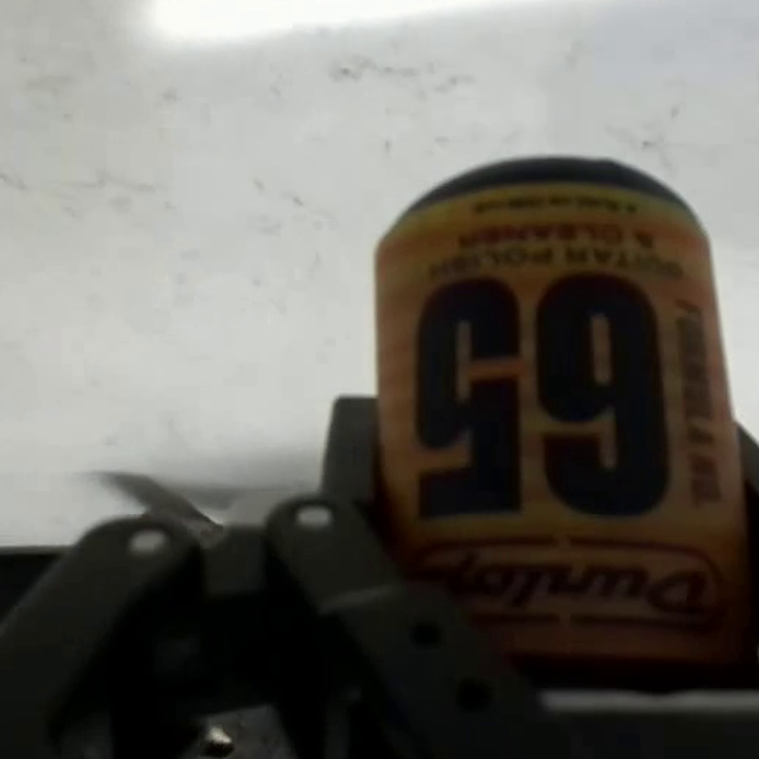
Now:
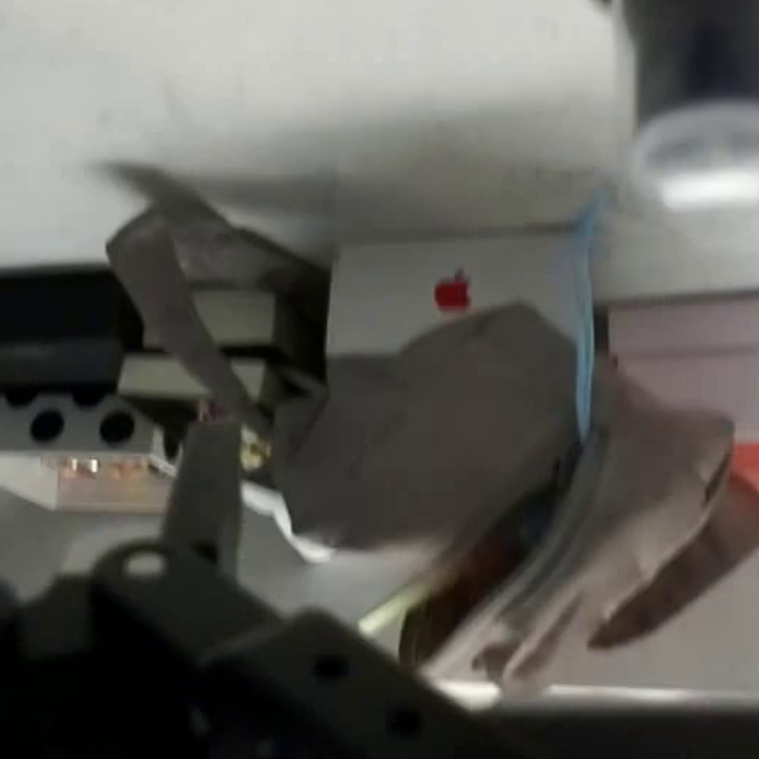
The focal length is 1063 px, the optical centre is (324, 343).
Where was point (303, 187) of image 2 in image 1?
[281, 497]
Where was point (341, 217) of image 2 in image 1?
hidden
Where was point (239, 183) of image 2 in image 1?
[221, 491]
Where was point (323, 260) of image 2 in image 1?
hidden
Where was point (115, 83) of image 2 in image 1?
[123, 416]
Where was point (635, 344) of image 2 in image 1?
hidden
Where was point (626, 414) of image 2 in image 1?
hidden
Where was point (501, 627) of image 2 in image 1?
out of view
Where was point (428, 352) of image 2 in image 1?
hidden
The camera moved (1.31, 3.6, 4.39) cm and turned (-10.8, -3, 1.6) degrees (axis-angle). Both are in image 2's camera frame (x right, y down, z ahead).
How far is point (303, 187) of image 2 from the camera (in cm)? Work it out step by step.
In image 1: (281, 497)
Lens distortion: small
With the camera's turn undone = (281, 497) rotated by (10.8, 3, -1.6) degrees = (338, 296)
Parallax in y = 296 − 187 = 109 px
Pixels from centre = 296 − 343 = -47 px
Depth = (focal length × move down − pixels from centre × move ahead) ÷ parallax = (1063 × 3.6 − (-47) × 4.39) ÷ 109 = (3826.8 − (-206.33)) ÷ 109 = 4033.13 ÷ 109 = 37.0 cm
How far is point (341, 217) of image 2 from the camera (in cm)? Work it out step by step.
In image 1: hidden, so can't triangulate
Depth ≈ 39.3 cm
